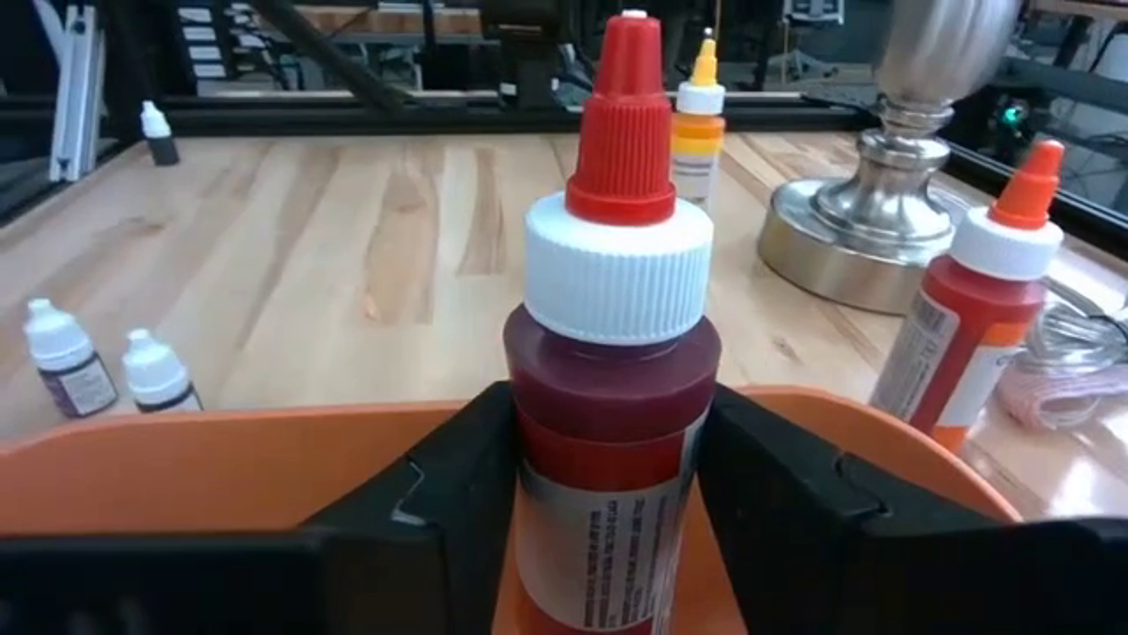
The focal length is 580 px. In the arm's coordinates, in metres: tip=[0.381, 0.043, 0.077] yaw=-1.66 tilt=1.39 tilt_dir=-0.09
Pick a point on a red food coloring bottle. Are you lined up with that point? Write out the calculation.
Red food coloring bottle: at (607, 397)
Spot straight below the gripper: (616, 413)
Gap right in the image ≈ -0.004 m
Gap up in the image ≈ -0.021 m, after correcting for the viewing angle (in raw pixels, the point is above the landing spot)
Image right, in the arm's axes = (cos(yaw), sin(yaw)) = (cos(-1.66), sin(-1.66)) = (-0.089, -0.996)
Image up, in the arm's axes = (-sin(yaw), cos(yaw)) = (0.996, -0.089)
Move = gap right × image right + gap up × image up = -0.004 × (-0.089, -0.996) + (-0.021) × (0.996, -0.089) = (-0.021, 0.006) m
New position = tip + move = (0.381, 0.043) + (-0.021, 0.006) = (0.360, 0.049) m
Length of the move = √((-0.021)² + 0.006²) = 0.022 m
Lined up (within 0.02 m)? 0.022 ≥ 0.02, so no
